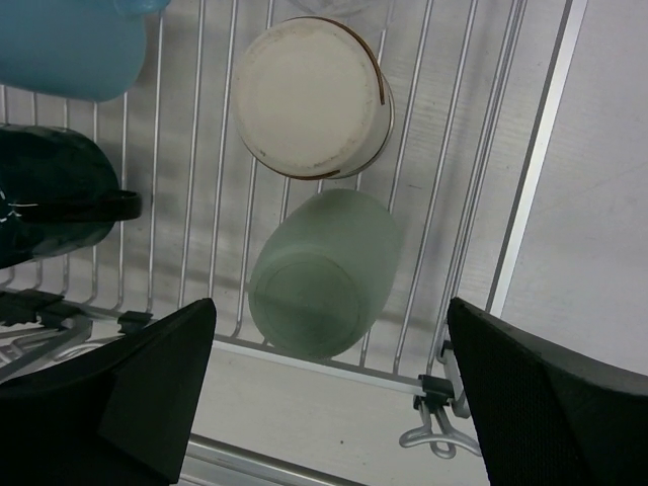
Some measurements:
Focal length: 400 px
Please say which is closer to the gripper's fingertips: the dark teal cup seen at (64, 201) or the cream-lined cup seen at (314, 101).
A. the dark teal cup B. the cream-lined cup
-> B
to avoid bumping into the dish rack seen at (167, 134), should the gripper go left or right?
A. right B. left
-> A
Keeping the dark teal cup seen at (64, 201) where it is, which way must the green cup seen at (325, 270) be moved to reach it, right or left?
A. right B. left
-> B
